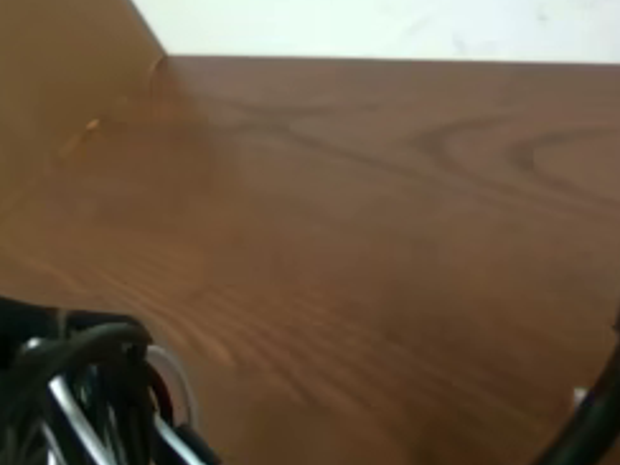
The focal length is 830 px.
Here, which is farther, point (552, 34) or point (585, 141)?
point (552, 34)

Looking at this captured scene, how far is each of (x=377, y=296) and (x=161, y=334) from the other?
0.190 metres

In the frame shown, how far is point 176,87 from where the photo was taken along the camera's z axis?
1.014 metres

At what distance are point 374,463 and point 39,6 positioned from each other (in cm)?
73.0

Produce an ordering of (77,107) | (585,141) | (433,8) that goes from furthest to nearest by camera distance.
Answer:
(77,107) > (433,8) > (585,141)

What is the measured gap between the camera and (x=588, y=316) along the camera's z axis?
19.94 inches

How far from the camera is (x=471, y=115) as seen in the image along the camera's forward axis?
695 mm

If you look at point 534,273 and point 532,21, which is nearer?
point 534,273

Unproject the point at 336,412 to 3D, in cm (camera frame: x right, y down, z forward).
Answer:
(1.5, 11.5, 53.7)

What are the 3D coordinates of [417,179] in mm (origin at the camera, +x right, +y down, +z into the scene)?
(82, -43, 669)

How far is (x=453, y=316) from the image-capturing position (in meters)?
0.551

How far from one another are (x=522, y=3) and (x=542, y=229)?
20.3 centimetres

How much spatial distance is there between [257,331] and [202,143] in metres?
0.314

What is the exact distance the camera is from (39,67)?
986 millimetres

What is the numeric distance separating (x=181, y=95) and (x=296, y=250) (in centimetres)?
38.9

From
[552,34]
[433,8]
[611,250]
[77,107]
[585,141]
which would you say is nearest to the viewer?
[611,250]

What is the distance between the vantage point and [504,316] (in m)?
0.533

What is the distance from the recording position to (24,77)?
3.202 ft

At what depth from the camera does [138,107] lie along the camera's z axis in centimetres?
102.4

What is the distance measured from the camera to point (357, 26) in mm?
816

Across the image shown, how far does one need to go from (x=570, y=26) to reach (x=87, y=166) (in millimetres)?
567

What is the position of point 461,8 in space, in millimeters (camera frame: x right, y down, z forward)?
(124, -189, 710)

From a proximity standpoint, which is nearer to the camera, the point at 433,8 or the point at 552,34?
the point at 552,34
